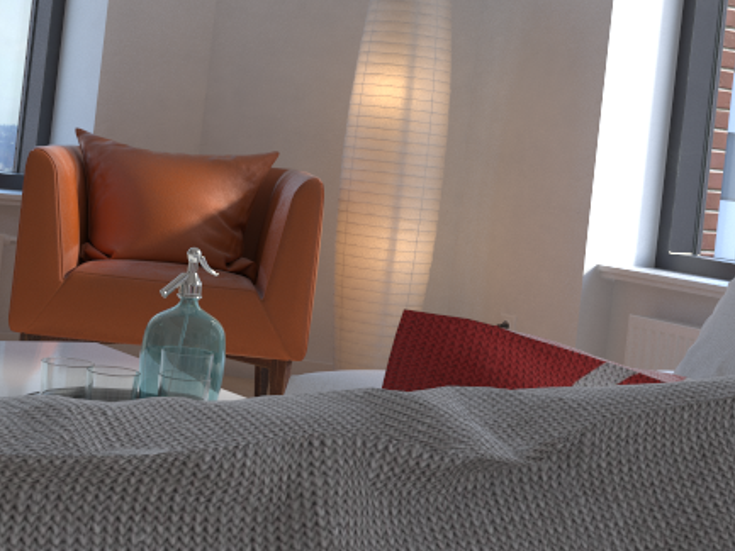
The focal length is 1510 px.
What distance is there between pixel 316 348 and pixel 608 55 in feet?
5.07

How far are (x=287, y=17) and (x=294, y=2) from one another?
0.06 metres

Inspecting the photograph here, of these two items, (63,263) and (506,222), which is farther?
(506,222)

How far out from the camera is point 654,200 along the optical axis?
17.0 feet

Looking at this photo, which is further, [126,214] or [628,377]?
[126,214]

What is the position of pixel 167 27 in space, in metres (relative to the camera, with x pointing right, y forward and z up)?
(-0.74, 5.47, 0.91)

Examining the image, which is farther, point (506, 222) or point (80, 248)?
point (506, 222)

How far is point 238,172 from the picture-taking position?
4.82m

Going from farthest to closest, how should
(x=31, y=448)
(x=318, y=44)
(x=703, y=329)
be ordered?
(x=318, y=44)
(x=703, y=329)
(x=31, y=448)

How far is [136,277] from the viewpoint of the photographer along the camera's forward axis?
4367 millimetres

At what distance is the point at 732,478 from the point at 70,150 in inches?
177

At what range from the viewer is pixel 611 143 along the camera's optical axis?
5.02 metres

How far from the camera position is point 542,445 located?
1.35ft

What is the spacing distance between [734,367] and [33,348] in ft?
4.48

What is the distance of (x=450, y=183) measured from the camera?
5.51 meters

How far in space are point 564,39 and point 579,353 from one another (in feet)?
15.3

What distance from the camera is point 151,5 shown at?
17.8 ft

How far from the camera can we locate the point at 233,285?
441cm

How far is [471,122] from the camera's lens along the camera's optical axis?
5.48 m

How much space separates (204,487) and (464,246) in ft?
16.9

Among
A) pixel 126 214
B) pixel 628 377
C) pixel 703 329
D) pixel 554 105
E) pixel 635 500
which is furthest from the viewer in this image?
pixel 554 105

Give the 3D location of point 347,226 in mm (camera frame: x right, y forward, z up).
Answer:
(-69, 5083, 167)

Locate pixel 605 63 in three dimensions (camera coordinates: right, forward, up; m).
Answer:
(0.79, 4.97, 0.70)
